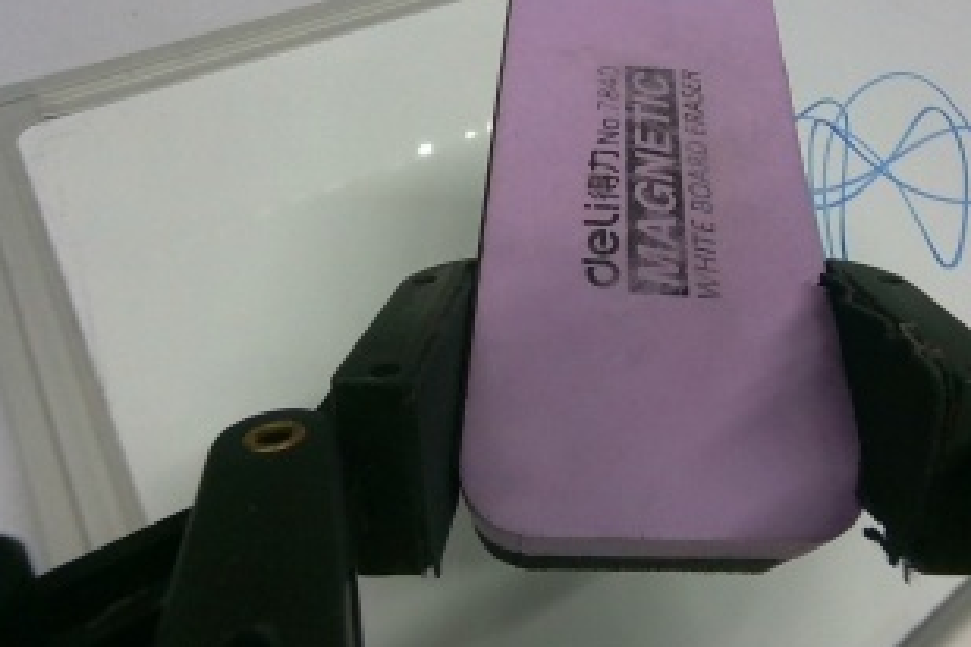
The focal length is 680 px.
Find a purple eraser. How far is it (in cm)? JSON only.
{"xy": [661, 453], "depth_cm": 8.0}
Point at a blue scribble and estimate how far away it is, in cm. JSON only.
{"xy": [944, 139], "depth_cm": 23.3}
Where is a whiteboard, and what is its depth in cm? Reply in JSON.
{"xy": [249, 193], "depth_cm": 19.0}
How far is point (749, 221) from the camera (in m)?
0.093
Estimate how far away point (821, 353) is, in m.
0.087
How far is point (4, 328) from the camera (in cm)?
16.1
